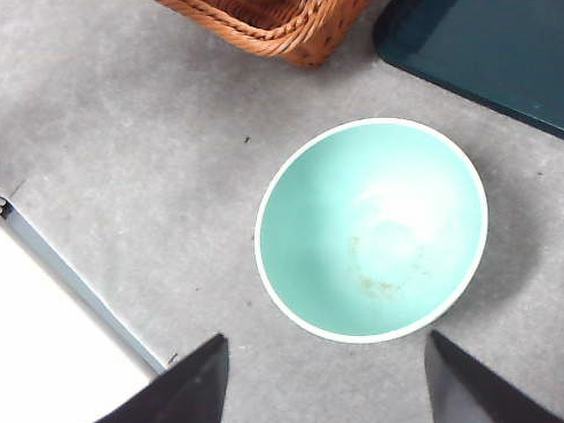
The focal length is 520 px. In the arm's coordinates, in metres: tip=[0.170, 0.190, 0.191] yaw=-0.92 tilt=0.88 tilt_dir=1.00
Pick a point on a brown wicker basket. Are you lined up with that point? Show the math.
Brown wicker basket: at (300, 29)
Where the gripper would land, going straight down: (448, 415)
Error right in the picture ≈ -0.055 m
Error up in the picture ≈ 0.214 m
Picture right, in the arm's axes = (cos(yaw), sin(yaw)) = (cos(-0.92), sin(-0.92)) = (0.606, -0.796)
Picture up, in the arm's axes = (-sin(yaw), cos(yaw)) = (0.796, 0.606)
Move = error right × picture right + error up × picture up = -0.055 × (0.606, -0.796) + 0.214 × (0.796, 0.606) = (0.137, 0.173) m
New position = tip + move = (0.170, 0.190) + (0.137, 0.173) = (0.307, 0.363) m
Length of the move = √(0.137² + 0.173²) = 0.221 m
Lined up (within 0.02 m)? 0.221 ≥ 0.02, so no
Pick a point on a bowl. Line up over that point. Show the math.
Bowl: at (373, 218)
Where the gripper would land, going straight down: (448, 415)
Error right in the picture ≈ -0.034 m
Error up in the picture ≈ 0.116 m
Picture right, in the arm's axes = (cos(yaw), sin(yaw)) = (cos(-0.92), sin(-0.92)) = (0.606, -0.796)
Picture up, in the arm's axes = (-sin(yaw), cos(yaw)) = (0.796, 0.606)
Move = error right × picture right + error up × picture up = -0.034 × (0.606, -0.796) + 0.116 × (0.796, 0.606) = (0.072, 0.097) m
New position = tip + move = (0.170, 0.190) + (0.072, 0.097) = (0.242, 0.287) m
Length of the move = √(0.072² + 0.097²) = 0.121 m
Already lined up (within 0.02 m)? 0.121 ≥ 0.02, so no
